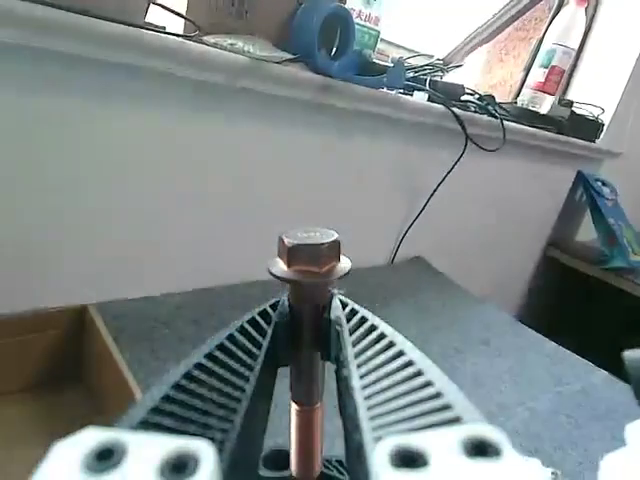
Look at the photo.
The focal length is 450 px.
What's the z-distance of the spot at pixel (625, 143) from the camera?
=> About 103.5 cm
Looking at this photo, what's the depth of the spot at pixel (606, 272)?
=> About 96.6 cm
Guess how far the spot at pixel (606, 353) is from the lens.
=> About 105.2 cm
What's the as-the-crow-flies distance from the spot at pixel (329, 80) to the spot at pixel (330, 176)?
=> About 12.3 cm
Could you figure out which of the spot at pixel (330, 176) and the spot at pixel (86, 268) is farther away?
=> The spot at pixel (330, 176)
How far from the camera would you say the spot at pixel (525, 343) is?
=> About 59.5 cm
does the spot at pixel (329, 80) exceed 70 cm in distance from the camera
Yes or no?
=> No
